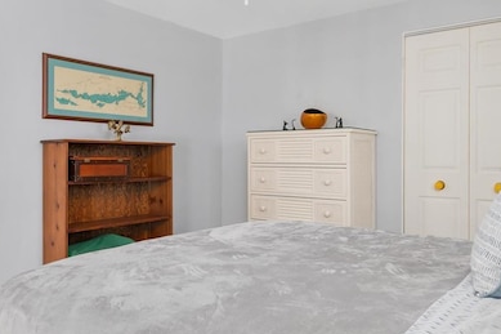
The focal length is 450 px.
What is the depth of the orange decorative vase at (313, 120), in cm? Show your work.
Endpoints: (300, 118), (327, 118)
Real size ≈ 23.7 cm
Size in the image = 327 − 300 = 27 px
Distance from the camera = focal length × real size ÷ size in the image = 450 × 23.7 ÷ 27 = 395.0 cm
